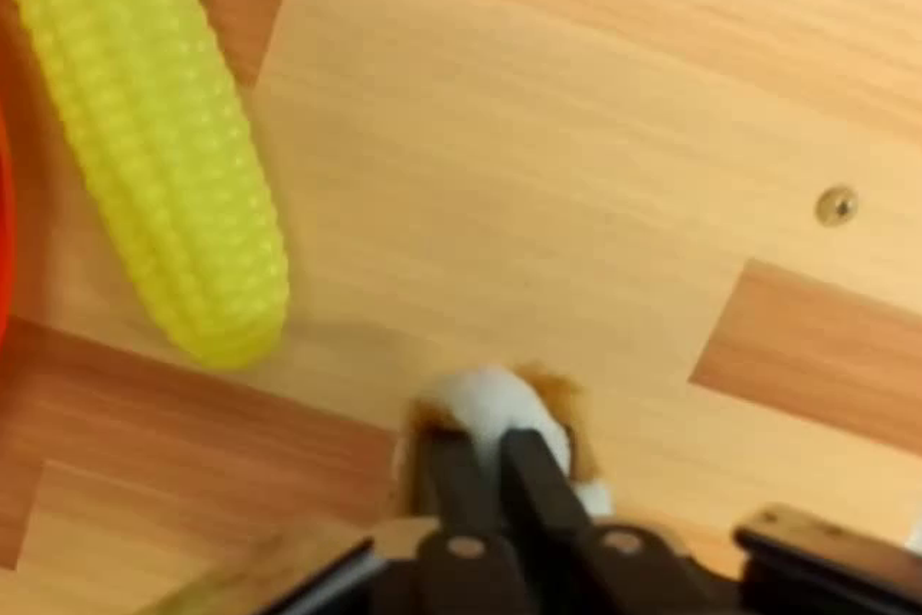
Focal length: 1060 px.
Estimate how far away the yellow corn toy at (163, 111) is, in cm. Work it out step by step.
Actual span ≈ 3.1 cm
Endpoints: (72, 148), (234, 83)
Apparent span = √((234 - 72)² + (148 - 83)²) = 175 px
Distance from the camera = focal length × actual span / apparent span = 1060 × 3.1 / 175 = 18.8 cm
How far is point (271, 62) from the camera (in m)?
0.209
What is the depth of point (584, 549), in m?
0.128
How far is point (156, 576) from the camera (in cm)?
25.1
